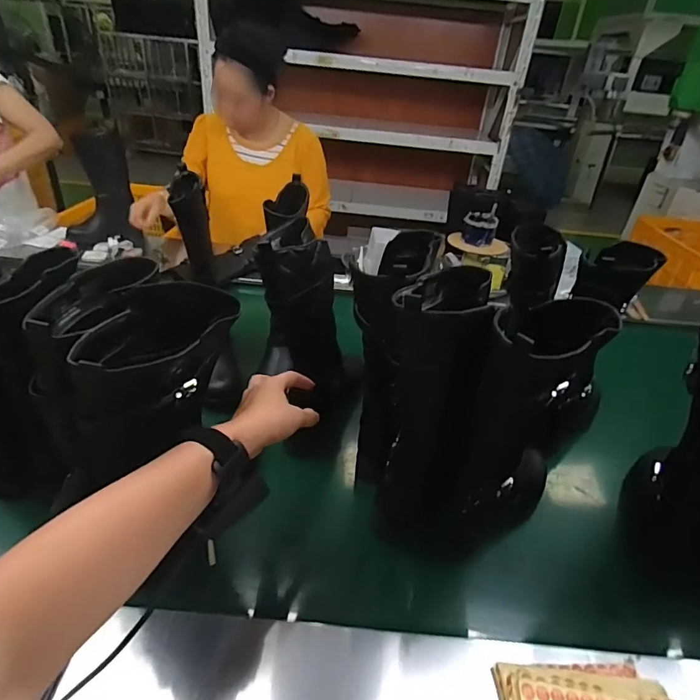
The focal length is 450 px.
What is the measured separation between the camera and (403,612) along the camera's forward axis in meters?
0.656

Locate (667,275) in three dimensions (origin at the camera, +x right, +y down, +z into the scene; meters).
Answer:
(1.296, -0.302, 1.830)

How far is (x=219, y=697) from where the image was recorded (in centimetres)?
57.4

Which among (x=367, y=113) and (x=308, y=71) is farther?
(x=367, y=113)

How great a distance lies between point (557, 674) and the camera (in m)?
0.459

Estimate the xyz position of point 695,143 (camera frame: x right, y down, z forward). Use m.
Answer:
(1.588, -0.948, 2.065)

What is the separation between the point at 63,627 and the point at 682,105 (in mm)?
2606

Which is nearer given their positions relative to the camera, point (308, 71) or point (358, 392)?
point (358, 392)

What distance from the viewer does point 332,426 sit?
0.767 m

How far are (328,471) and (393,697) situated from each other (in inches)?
15.16

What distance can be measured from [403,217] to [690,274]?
1306 millimetres

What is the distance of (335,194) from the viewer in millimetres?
2391

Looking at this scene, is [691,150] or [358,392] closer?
[358,392]

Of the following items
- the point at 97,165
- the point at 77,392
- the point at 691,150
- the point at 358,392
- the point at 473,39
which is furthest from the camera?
the point at 473,39

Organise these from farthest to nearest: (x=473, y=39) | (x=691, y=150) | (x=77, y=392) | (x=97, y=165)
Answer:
1. (x=473, y=39)
2. (x=691, y=150)
3. (x=97, y=165)
4. (x=77, y=392)

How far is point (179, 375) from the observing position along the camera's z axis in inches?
16.28

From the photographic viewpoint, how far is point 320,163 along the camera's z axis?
4.623 ft

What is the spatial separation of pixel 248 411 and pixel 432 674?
62.6cm

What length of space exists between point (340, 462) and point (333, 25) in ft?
7.535

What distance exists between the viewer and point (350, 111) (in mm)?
2358

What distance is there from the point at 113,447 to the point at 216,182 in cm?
121.8

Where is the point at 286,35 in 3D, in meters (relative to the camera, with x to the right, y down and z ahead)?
(-0.316, -1.551, 2.221)

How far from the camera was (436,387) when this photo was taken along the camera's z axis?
0.495 m
